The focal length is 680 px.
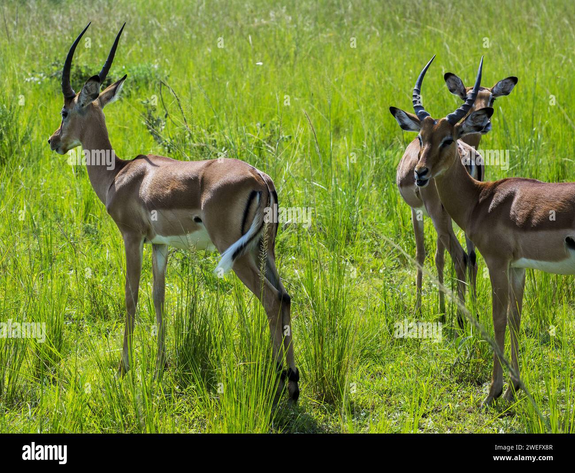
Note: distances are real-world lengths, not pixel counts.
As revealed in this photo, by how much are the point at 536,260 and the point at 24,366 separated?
3.06 m

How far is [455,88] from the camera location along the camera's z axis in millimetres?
5965

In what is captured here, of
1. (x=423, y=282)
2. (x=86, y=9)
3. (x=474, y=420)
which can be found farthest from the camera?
(x=86, y=9)

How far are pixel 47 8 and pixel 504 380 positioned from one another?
11.0 metres

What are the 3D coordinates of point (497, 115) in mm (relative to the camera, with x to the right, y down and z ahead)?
(2450, -1412, 7953)

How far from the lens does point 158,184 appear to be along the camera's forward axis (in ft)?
14.2

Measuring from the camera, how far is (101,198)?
194 inches

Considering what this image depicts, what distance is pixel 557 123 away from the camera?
776cm

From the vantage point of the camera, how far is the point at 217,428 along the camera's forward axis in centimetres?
328

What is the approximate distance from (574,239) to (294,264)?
8.55 feet

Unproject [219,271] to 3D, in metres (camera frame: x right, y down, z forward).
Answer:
(-0.34, 0.18, 3.42)

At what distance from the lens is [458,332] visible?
459cm

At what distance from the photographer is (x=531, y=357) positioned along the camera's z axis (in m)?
3.84

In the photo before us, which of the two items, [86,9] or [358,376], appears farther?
[86,9]

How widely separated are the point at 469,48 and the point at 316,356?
7.45m

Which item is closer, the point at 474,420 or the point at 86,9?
the point at 474,420

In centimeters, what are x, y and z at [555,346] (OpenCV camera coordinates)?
(177, 72, 449)

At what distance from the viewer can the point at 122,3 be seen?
13.6 meters

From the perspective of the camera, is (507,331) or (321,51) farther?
(321,51)

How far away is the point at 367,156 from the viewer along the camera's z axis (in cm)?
693

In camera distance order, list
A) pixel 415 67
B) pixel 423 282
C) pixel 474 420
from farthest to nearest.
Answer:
pixel 415 67 > pixel 423 282 > pixel 474 420

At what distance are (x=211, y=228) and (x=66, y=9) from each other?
31.7ft

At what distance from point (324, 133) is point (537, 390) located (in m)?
4.84
